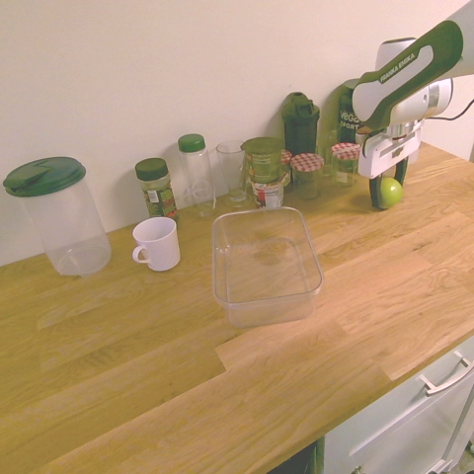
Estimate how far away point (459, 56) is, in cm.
49.3
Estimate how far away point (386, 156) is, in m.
0.819
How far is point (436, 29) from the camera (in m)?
0.503
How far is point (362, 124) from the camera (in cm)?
68.8
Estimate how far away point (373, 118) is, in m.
0.656
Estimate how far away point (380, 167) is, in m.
0.818
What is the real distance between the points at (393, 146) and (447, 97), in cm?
17.3
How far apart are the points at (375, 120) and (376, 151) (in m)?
0.133
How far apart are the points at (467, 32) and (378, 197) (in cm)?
42.8
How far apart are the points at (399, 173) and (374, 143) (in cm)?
16.6
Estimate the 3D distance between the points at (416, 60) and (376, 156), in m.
0.264
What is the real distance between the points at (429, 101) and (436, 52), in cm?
16.3
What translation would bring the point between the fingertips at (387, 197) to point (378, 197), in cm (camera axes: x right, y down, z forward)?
-3.4, 0.3, -5.3
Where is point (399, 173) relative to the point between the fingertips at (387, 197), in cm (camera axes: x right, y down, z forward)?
2.5, -5.7, -1.0
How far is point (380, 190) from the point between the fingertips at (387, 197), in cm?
6.9
